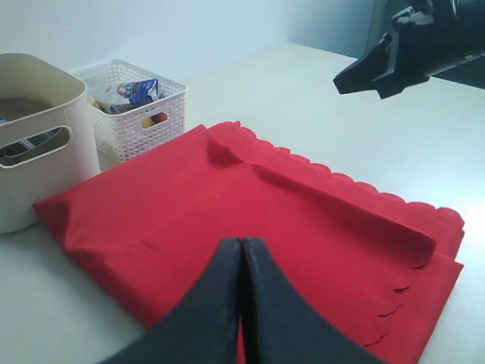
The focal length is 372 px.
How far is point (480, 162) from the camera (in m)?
0.582
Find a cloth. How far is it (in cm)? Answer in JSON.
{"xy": [250, 213], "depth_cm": 46.9}
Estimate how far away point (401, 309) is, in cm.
36.1
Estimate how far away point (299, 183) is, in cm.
49.8
